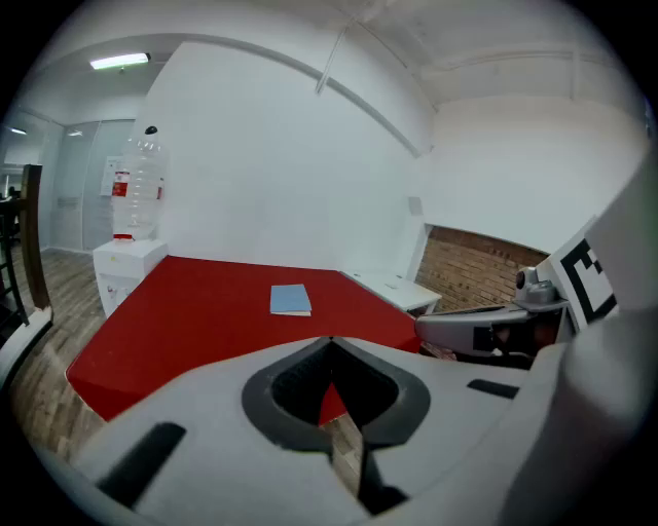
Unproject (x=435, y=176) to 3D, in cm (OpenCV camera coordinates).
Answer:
(124.6, -103.1, 148.0)

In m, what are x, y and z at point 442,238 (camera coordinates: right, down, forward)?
(1.311, -0.284, 1.560)

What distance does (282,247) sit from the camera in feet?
3.238

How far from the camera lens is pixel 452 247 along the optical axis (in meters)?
1.460

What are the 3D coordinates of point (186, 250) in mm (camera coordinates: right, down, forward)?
(-797, -73, 679)

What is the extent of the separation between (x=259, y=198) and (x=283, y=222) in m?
0.204

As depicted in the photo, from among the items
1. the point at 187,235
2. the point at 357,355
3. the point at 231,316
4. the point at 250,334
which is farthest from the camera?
the point at 187,235

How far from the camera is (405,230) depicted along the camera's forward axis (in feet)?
5.467

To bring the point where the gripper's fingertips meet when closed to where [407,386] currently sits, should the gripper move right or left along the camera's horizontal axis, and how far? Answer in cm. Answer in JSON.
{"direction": "right", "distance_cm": 2.2}

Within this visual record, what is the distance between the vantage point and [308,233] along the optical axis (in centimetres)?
106.0

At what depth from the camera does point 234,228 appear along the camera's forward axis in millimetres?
798

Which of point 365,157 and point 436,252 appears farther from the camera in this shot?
point 436,252

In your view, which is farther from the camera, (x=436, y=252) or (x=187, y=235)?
(x=436, y=252)

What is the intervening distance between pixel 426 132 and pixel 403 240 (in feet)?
4.524

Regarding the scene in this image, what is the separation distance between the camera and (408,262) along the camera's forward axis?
1679 mm

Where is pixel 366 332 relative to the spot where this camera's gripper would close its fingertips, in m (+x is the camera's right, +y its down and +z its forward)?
(0.131, 0.210, 0.440)

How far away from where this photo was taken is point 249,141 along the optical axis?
677mm

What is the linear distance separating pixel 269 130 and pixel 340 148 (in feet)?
1.668

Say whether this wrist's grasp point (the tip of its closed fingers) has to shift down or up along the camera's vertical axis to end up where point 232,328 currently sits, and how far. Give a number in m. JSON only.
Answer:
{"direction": "down", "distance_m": 0.136}

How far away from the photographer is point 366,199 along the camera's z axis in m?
1.235

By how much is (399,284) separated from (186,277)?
61.06 inches

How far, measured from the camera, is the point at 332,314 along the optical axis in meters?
0.613

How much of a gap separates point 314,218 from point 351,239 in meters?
0.388

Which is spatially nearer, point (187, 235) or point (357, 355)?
point (357, 355)

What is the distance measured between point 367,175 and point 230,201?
1036 mm

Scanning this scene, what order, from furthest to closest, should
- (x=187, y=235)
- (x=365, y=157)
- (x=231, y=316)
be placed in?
(x=365, y=157)
(x=187, y=235)
(x=231, y=316)

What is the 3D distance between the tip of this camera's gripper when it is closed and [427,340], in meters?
0.087
